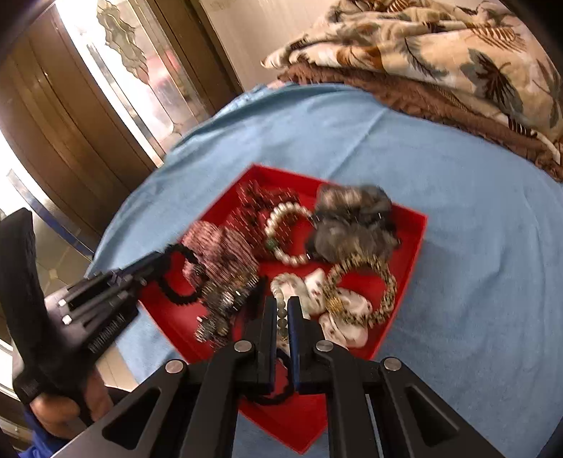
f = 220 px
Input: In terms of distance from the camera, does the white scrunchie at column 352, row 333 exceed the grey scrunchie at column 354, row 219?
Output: No.
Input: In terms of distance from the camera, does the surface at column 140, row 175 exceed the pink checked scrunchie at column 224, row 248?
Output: Yes.
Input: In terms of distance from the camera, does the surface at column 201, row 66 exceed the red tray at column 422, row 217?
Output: Yes.
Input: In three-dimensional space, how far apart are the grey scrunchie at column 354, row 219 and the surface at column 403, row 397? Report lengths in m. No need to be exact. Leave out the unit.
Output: 0.16
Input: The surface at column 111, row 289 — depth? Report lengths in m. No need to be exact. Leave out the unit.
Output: 0.12
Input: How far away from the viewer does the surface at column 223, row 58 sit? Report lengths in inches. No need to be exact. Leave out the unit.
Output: 32
